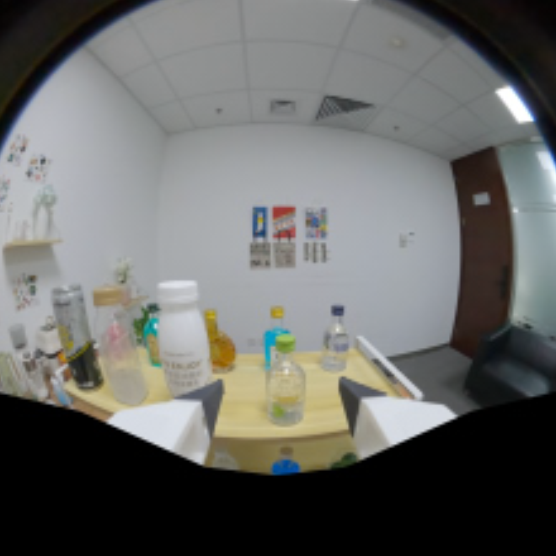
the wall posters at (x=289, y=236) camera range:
2.0 m
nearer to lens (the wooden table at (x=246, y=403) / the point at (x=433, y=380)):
the wooden table at (x=246, y=403)
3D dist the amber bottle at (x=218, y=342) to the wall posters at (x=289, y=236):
1.8 m
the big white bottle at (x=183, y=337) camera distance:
0.2 m
